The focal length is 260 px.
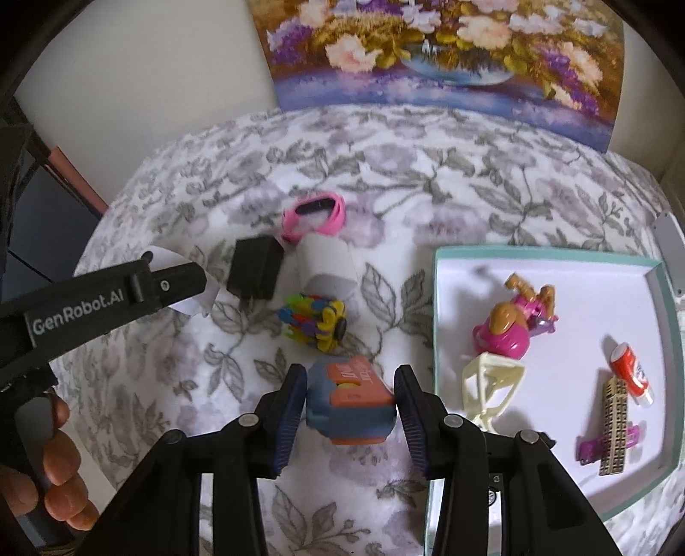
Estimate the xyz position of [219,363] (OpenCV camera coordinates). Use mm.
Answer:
(-114, 56, 212)

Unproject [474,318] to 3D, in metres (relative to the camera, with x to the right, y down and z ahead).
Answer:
(0.096, 0.013, 0.182)

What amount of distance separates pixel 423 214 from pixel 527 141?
0.744ft

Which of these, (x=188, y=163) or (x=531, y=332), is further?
(x=188, y=163)

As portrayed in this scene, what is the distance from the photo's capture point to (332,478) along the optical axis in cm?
15.9

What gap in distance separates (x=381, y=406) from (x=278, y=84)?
501mm

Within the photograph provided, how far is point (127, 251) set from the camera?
32.6 cm

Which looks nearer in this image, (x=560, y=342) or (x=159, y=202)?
(x=560, y=342)

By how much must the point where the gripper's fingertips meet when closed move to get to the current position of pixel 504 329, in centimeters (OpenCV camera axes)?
(9.5, -1.9, 0.9)

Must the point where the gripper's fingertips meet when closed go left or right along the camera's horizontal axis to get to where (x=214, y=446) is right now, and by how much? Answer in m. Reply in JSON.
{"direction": "left", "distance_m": 0.042}

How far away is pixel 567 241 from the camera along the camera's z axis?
0.188 m

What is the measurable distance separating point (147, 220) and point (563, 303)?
0.575 metres

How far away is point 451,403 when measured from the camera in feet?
0.534

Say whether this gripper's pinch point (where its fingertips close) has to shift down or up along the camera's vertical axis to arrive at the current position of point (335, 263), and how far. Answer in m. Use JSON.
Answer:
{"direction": "up", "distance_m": 0.064}

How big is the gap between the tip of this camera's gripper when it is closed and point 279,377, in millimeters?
90

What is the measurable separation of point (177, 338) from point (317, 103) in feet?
1.372

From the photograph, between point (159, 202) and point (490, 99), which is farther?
point (159, 202)

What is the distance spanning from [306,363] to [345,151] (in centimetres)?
25.2

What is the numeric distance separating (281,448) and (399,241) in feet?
0.633

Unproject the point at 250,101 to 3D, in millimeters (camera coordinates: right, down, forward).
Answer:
(-198, -412, 400)

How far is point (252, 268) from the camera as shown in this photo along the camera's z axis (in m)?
0.205

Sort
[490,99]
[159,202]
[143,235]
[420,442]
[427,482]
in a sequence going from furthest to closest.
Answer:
[159,202] → [143,235] → [490,99] → [427,482] → [420,442]

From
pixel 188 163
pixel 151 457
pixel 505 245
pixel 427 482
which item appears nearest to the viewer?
pixel 151 457

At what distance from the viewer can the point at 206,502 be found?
15.9 centimetres

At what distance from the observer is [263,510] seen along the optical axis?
15.3 centimetres

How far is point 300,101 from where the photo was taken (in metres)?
0.358

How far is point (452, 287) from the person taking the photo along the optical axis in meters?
0.195
